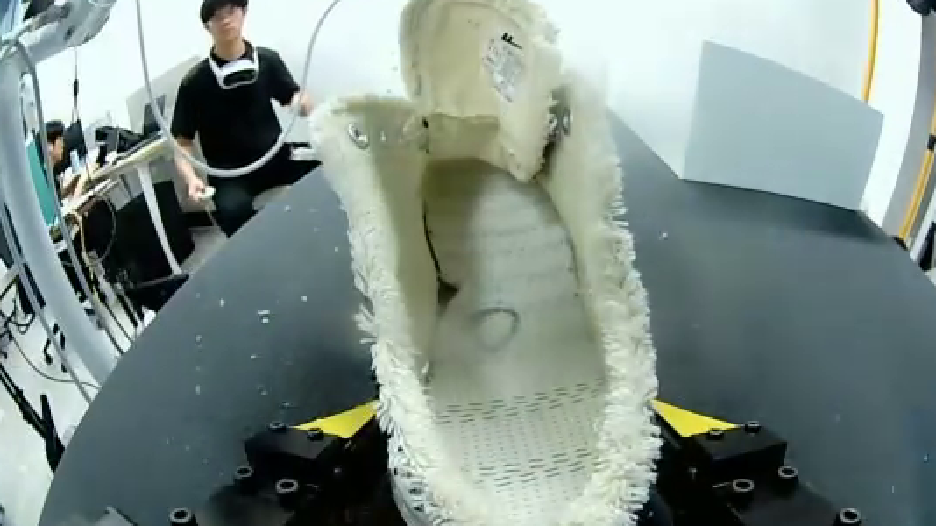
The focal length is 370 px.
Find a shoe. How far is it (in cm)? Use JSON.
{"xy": [503, 318], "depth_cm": 13.7}
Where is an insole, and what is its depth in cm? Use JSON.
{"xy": [519, 386], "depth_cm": 11.7}
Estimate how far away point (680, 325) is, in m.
0.17
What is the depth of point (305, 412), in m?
0.12
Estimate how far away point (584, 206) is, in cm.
10.6
